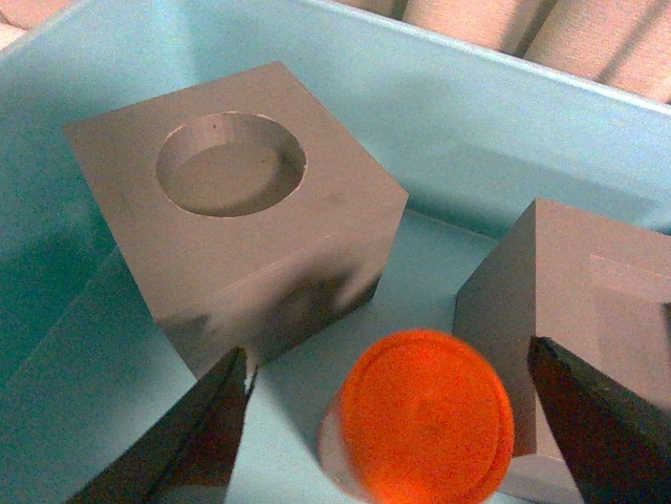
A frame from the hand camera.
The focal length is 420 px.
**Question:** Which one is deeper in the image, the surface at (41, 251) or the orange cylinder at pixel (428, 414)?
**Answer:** the surface at (41, 251)

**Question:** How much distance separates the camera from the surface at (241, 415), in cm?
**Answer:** 9.5 cm

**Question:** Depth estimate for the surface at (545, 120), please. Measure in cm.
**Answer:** 18.0 cm

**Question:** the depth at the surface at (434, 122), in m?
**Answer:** 0.199 m

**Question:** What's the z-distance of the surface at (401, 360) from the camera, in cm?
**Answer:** 11.5 cm

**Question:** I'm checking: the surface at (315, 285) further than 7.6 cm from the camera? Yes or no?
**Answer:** yes

